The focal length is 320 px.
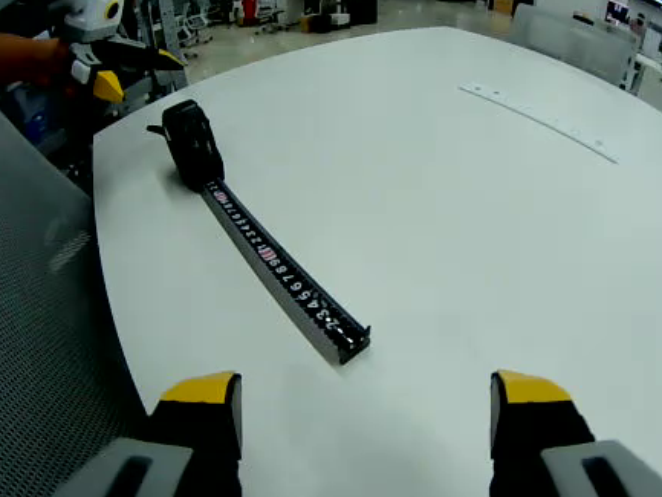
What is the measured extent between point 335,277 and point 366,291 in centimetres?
2.6

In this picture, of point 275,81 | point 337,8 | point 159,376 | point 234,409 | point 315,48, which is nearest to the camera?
point 234,409

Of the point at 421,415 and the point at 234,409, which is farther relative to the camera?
the point at 421,415

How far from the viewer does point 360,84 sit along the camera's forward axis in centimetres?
50.4

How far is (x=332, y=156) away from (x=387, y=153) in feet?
0.20

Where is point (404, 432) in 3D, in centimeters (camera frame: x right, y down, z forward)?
(4.0, 10.8, 16.4)

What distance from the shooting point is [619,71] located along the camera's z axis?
0.61m

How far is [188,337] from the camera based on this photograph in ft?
0.71

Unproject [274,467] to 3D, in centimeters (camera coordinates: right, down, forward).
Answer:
(-3.6, 12.7, 15.5)

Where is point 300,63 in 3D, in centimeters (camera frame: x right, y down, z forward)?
(-7.6, -40.0, 62.1)

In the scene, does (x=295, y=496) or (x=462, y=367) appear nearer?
(x=295, y=496)

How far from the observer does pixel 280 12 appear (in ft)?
13.14

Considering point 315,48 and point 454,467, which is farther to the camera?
point 315,48

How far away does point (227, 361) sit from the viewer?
20.3cm

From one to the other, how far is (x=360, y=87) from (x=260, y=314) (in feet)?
1.40

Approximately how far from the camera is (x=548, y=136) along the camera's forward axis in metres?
0.37

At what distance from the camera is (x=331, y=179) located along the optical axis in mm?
324

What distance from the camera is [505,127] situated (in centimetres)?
38.7

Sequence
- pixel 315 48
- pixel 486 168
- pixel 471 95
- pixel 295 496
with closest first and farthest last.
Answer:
pixel 295 496 → pixel 486 168 → pixel 471 95 → pixel 315 48

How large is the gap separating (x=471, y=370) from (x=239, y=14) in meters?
6.13

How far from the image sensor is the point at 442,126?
39.0 centimetres

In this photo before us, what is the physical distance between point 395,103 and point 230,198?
29.4 centimetres

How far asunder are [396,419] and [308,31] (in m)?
4.83
